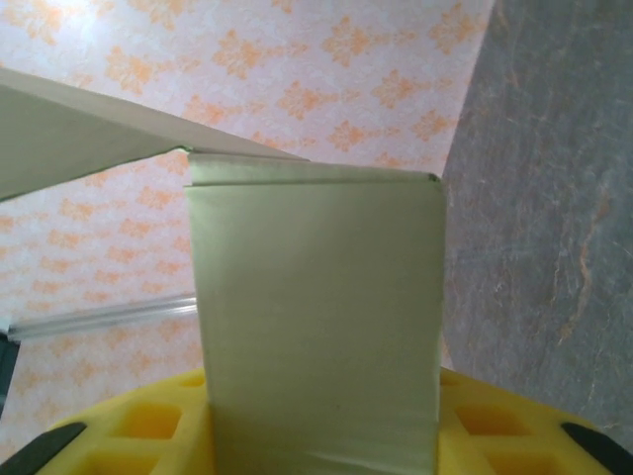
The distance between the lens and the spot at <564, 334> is 38.1 centimeters.
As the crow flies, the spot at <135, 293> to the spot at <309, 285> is 90.3 centimeters.
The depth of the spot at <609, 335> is 32.1 centimeters.
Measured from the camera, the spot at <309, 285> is 6.2 centimeters away.
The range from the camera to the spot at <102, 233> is 66.2 centimeters.
